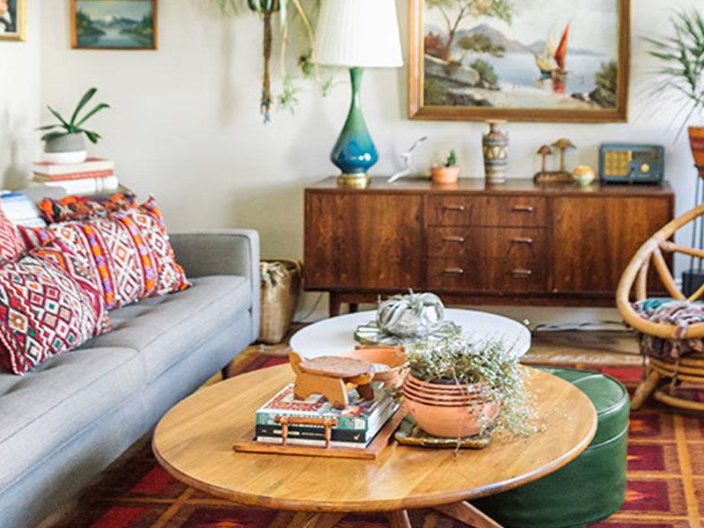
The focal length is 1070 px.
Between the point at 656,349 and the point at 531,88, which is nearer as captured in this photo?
the point at 656,349

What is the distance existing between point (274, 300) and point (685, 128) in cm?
200

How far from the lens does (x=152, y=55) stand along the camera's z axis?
5.13 m

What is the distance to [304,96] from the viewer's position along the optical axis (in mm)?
5043

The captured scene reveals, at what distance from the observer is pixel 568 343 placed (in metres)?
4.80

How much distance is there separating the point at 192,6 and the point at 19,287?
102 inches

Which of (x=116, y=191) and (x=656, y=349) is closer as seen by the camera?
(x=656, y=349)

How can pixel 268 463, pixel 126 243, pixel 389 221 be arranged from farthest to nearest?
pixel 389 221, pixel 126 243, pixel 268 463

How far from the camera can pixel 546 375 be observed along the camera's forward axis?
111 inches

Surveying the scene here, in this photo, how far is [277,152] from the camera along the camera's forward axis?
512cm

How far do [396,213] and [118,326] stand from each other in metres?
1.63

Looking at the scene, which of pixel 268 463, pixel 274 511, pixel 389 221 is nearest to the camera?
pixel 268 463

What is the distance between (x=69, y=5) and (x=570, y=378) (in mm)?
3312

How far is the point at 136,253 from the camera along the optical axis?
11.9 ft

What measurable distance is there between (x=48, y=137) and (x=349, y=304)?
1.54m

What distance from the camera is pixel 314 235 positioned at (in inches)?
182

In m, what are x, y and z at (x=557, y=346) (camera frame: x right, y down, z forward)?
(0.91, 0.37, 4.75)

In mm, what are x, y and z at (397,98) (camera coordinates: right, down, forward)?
(212, -776, 5008)

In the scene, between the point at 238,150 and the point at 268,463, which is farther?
the point at 238,150

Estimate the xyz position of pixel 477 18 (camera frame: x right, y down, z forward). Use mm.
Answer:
(570, -1115, 4867)

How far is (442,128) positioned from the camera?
500cm

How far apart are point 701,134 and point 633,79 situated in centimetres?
49

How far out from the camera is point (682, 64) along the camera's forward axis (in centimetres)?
466
